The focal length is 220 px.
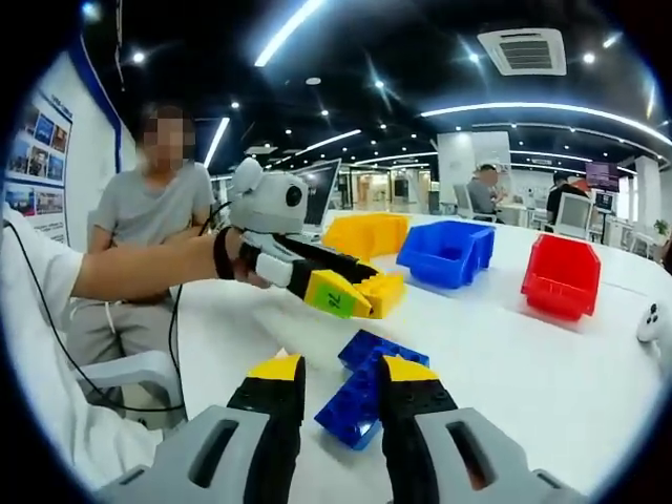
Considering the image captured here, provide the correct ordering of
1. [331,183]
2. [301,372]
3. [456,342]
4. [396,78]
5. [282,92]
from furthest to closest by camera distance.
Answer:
[282,92]
[396,78]
[331,183]
[456,342]
[301,372]

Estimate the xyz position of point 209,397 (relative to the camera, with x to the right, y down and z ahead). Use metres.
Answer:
(-0.106, 0.117, 0.127)

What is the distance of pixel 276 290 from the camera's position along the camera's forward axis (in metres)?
0.332

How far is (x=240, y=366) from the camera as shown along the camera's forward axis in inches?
6.64

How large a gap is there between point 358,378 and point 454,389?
0.288 ft

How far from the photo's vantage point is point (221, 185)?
475.8 cm

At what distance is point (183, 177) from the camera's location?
57.6 centimetres

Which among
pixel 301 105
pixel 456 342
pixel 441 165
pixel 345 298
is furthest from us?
pixel 441 165

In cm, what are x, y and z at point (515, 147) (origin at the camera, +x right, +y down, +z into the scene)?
(407.6, -248.7, 352.4)

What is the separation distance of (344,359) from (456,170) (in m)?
5.215

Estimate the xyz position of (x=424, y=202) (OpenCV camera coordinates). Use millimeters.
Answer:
(1893, -1164, 4665)

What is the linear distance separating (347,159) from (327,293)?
17.132 feet

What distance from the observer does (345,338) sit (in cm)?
21.1

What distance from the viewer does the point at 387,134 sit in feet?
15.077

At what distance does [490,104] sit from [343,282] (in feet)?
13.801

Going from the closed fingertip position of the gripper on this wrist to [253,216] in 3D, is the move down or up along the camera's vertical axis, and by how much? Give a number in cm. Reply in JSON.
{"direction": "up", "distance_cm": 9.0}

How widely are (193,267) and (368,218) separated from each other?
15.93 inches

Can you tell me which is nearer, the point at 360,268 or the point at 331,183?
the point at 360,268

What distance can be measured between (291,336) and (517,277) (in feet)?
1.220

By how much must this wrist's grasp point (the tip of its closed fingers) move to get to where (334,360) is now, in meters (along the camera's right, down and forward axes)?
(-0.017, 0.039, 0.052)

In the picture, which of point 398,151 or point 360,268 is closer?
point 360,268

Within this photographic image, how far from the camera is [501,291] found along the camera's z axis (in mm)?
262

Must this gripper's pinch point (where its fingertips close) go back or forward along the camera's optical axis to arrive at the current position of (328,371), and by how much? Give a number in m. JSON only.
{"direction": "forward", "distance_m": 0.040}

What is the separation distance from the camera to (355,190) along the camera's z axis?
4.810 metres

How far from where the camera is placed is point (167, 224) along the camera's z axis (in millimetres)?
580

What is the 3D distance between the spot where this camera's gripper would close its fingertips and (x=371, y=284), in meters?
0.059

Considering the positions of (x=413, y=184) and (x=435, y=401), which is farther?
(x=413, y=184)
